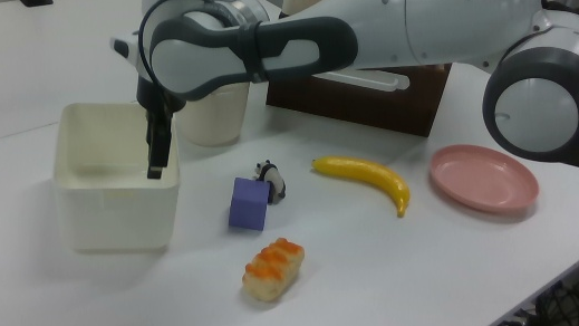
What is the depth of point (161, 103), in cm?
96.2
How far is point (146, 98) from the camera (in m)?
0.966
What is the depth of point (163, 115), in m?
0.975
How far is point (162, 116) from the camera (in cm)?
97.7
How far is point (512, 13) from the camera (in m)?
0.631
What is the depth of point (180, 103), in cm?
97.6
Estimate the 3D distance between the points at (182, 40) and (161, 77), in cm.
5.5
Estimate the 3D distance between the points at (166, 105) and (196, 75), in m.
0.199
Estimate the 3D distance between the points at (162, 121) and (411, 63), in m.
0.395
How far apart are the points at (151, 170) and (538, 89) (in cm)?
58.3
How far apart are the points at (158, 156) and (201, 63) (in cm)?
26.8
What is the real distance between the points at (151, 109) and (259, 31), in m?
0.293
